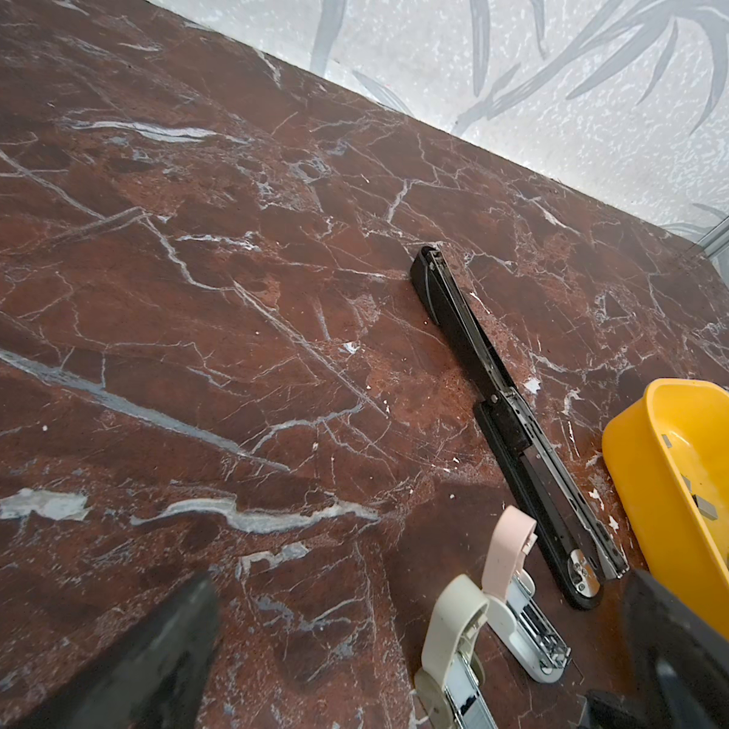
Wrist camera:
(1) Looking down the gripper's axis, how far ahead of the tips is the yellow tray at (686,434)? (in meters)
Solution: About 0.283 meters, forward only.
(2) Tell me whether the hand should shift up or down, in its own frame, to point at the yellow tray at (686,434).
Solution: Move the gripper down.
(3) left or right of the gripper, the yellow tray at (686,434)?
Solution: From what I can see, right.
